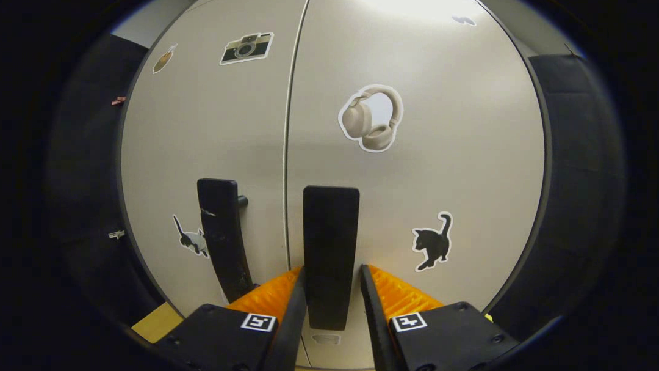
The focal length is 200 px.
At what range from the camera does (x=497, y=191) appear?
0.122 metres

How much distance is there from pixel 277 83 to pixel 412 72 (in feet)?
0.342

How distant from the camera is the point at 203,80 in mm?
129

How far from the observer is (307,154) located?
0.133 meters

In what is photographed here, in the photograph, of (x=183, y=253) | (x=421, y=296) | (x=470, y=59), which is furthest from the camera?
(x=183, y=253)

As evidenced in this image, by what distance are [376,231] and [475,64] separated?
0.628ft

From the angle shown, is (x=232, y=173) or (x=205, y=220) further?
(x=232, y=173)

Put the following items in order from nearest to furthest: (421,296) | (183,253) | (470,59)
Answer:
(421,296)
(470,59)
(183,253)

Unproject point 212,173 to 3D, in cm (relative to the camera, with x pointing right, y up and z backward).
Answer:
(-9.8, 1.0, -14.2)

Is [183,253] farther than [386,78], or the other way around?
[183,253]

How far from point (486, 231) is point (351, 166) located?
5.54 inches

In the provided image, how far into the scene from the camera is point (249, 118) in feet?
0.433

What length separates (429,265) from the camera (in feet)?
0.458

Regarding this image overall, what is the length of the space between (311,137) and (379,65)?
0.083 m

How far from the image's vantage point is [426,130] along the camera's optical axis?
0.401 feet

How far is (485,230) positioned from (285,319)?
0.172m

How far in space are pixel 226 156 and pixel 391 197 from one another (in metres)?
0.131

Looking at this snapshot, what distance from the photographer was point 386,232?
0.138 meters

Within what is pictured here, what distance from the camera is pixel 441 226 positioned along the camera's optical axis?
0.133m

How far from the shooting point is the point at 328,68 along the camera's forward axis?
0.396 feet

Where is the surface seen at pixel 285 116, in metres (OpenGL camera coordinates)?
(-0.032, 0.056, -0.130)

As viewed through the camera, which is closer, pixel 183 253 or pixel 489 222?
pixel 489 222

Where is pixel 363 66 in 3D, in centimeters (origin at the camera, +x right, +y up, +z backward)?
(2.5, 10.0, -11.8)
